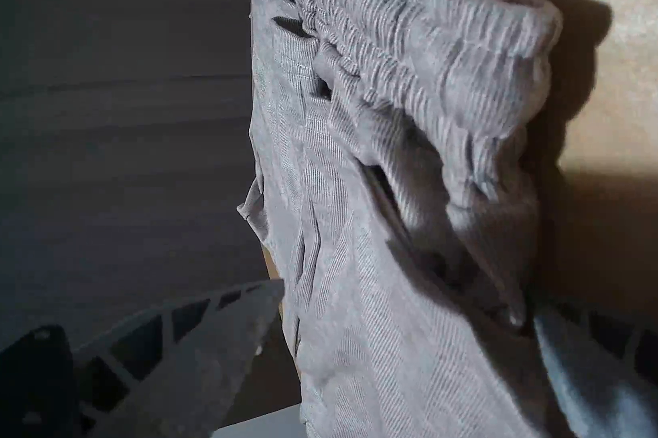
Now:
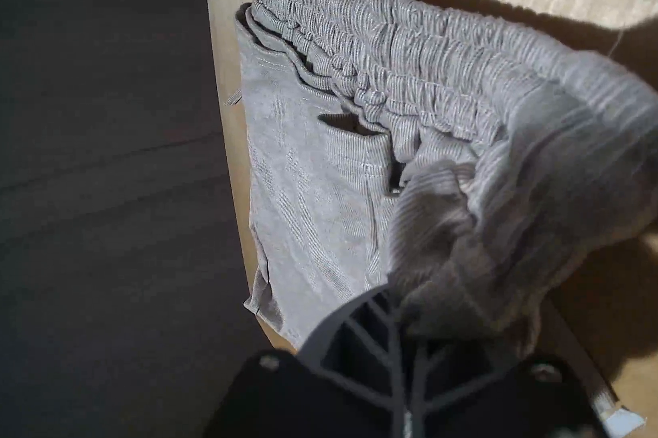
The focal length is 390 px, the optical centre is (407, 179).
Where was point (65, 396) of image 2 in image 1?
[85, 293]
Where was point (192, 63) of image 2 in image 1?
hidden
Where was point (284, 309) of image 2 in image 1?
[270, 220]
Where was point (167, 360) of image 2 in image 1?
[188, 281]
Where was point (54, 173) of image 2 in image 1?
[116, 82]
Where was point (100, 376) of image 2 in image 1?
[123, 281]
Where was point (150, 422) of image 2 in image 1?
hidden
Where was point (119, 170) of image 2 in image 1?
[175, 92]
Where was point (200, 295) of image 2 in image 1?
[230, 227]
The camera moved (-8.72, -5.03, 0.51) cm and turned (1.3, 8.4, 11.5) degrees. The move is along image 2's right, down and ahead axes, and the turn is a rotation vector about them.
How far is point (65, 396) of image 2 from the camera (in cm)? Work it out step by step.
Same point in image 1: (85, 293)
Lens distortion: too large to triangulate
Estimated depth: about 116.3 cm
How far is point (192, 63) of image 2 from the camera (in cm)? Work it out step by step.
Same point in image 1: hidden, so can't triangulate
Estimated depth: about 91.6 cm
